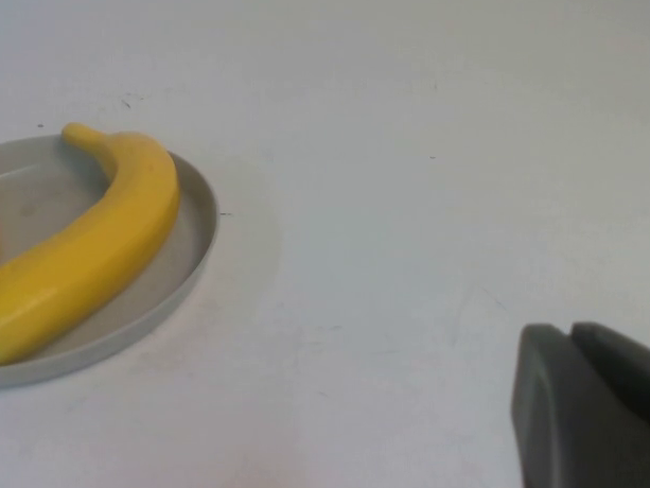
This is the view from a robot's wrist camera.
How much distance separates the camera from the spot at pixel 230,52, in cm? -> Looks like 52.4 cm.
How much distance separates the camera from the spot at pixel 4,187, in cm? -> Looks like 36.1 cm.
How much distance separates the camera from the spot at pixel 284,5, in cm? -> Looks like 61.0 cm.
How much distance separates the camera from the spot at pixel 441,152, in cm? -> Looks like 42.3 cm.
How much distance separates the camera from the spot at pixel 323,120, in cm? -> Looks like 44.6 cm.
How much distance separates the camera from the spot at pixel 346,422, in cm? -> Looks like 25.8 cm.
